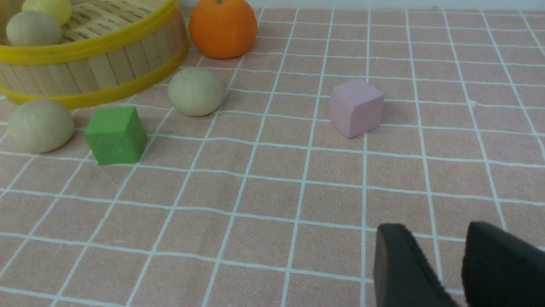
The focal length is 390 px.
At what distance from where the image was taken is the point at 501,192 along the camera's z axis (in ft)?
0.971

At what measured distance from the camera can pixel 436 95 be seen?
38.9 centimetres

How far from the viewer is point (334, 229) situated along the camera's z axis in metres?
0.280

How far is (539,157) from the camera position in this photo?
321 mm

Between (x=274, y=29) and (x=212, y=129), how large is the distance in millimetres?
212

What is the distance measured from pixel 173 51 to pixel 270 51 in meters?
0.114

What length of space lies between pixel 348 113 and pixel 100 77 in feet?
0.819

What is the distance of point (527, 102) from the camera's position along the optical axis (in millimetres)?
374

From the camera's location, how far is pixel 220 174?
32.5cm

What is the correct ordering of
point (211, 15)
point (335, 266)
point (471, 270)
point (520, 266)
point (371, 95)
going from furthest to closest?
point (211, 15), point (371, 95), point (335, 266), point (471, 270), point (520, 266)

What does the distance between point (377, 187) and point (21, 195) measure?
29.0cm

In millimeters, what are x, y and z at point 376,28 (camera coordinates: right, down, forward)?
(133, -165, 499)

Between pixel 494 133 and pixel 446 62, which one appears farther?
pixel 446 62

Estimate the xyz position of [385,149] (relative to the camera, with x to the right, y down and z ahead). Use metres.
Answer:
(0.099, -0.006, 0.337)

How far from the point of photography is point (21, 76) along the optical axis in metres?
0.376

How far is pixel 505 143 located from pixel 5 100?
0.502 metres

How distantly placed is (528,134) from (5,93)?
512 mm

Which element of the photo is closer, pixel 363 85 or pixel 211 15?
pixel 363 85

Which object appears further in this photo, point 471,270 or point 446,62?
point 446,62

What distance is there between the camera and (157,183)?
1.054 ft

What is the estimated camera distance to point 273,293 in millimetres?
247

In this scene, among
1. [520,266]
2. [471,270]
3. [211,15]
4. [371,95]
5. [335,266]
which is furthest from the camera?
[211,15]

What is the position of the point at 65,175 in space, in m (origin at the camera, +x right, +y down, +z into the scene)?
(-0.178, 0.016, 0.333)
